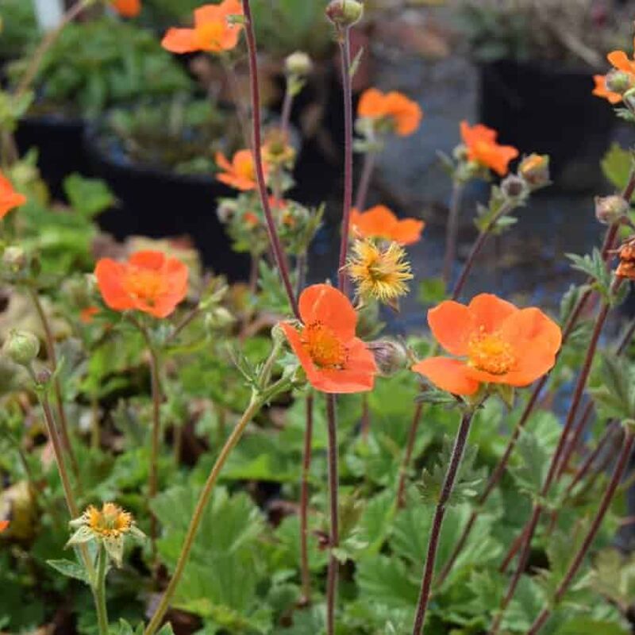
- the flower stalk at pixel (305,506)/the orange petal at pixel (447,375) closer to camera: the orange petal
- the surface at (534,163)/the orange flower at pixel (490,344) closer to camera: the orange flower at pixel (490,344)
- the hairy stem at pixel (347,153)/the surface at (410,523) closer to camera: the hairy stem at pixel (347,153)
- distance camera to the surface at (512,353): 38 centimeters
